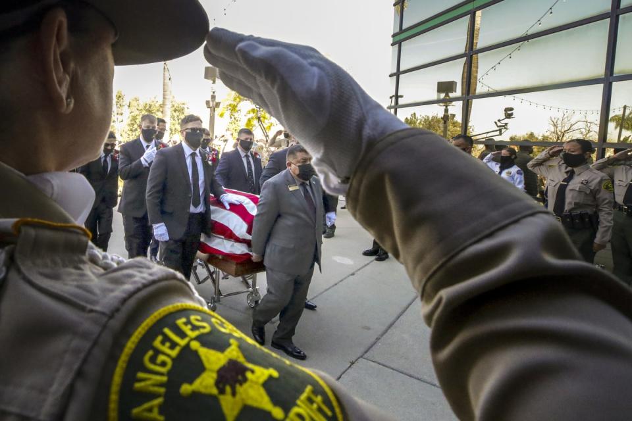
Of the pair point (x=561, y=131) and the pallbearer in gray suit at pixel (x=288, y=247), the one farther out is point (x=561, y=131).
Of the pair point (x=600, y=136) and the pallbearer in black suit at pixel (x=183, y=197), the one farther out is point (x=600, y=136).
Point (x=503, y=256) is at a depth of 4.3 feet.
The distance from the camera to point (x=449, y=181) is 4.5 feet.
